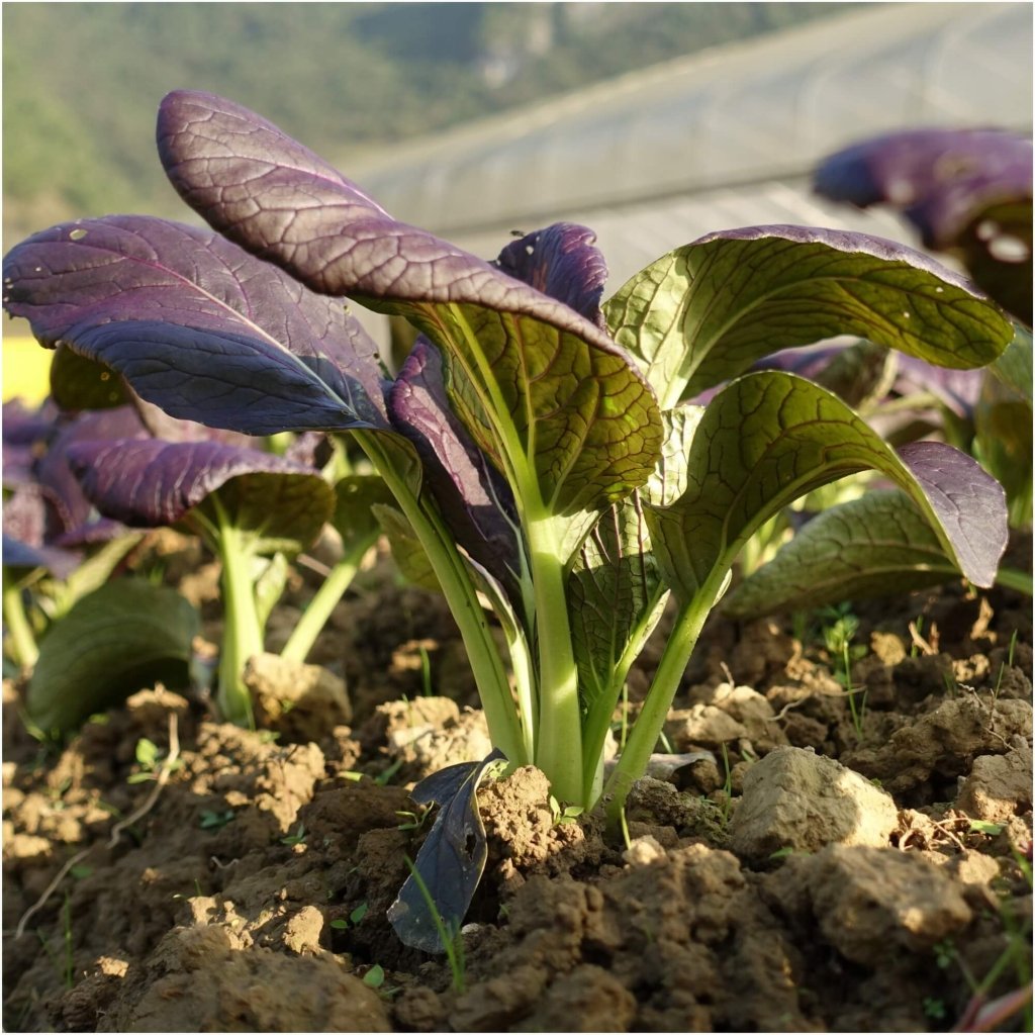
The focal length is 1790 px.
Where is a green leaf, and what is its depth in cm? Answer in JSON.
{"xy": [793, 304], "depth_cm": 49.6}
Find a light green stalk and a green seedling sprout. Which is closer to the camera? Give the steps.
Light green stalk: pixel (460, 605), depth ≈ 50.3 cm
Green seedling sprout: pixel (444, 933), depth ≈ 43.0 cm
Depths: 43.0 < 50.3
Closer: green seedling sprout
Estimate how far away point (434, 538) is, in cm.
50.3
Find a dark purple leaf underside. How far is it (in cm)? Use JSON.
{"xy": [428, 290], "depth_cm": 40.0}
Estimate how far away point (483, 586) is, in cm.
50.6
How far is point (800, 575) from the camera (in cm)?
60.4
